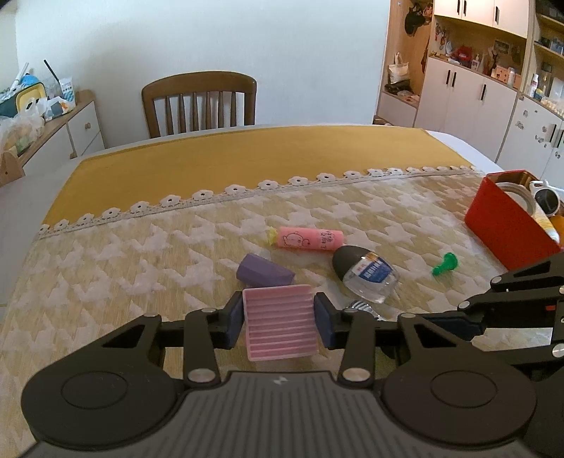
The depth of the pink tube seen at [310, 240] is 206 millimetres.
Seen from the camera, the wooden chair seen at [200, 83] lies at a depth of 813 millimetres.
When the yellow tablecloth seen at [247, 159] and the purple block seen at [264, 273] are compared by distance to the camera, the closer is the purple block.
The camera sees the black cap seen at [350, 261] at a depth of 190 millimetres.
The distance from the camera to the pink ribbed tray seen at [280, 322] is 142 millimetres.
Edge to edge, the pink tube seen at [310, 240] spans 18 millimetres.
